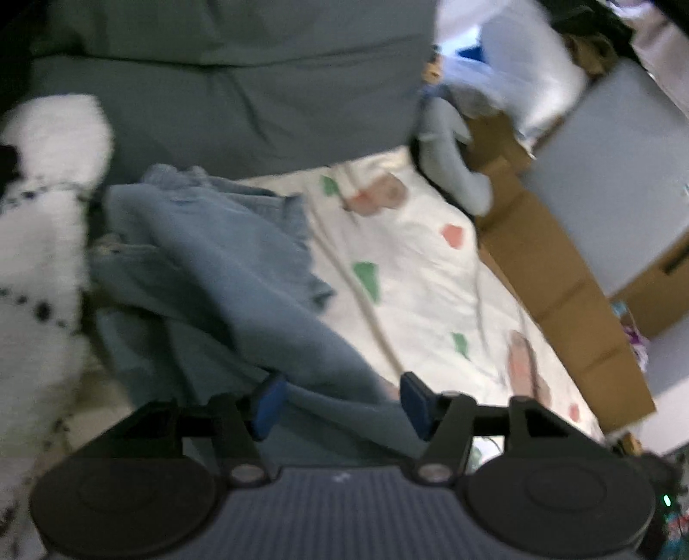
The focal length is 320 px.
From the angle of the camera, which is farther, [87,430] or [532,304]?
[532,304]

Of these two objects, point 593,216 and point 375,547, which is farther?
point 593,216

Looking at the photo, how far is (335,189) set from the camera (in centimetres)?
57.2

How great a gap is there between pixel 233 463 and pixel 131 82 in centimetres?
39.1

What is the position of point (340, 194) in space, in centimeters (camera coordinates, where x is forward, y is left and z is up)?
(57.2, 0.4, 19.7)

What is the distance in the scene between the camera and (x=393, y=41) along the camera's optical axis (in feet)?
1.34

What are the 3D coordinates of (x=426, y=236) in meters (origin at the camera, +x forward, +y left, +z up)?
(0.610, -0.168, 0.127)

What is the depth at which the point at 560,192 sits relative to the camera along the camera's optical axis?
69.4cm

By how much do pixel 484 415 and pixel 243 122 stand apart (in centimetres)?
44.7

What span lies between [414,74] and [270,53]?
322 millimetres

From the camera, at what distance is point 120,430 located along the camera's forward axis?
0.220 feet

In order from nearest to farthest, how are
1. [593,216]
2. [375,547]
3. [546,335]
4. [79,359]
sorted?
[375,547] < [79,359] < [593,216] < [546,335]

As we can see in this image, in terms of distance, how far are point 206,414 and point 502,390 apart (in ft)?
1.90

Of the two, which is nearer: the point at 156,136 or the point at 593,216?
the point at 156,136

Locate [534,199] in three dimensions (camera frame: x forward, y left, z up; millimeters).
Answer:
(723, -522, 275)

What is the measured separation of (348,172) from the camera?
59.7 centimetres

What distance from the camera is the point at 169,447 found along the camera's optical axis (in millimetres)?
63

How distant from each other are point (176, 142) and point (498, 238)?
0.84m

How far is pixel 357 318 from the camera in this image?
44.3 cm

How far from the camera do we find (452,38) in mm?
526

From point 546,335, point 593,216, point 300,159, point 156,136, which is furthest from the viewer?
point 546,335

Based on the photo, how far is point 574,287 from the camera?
0.69m

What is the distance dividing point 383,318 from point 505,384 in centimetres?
30.0
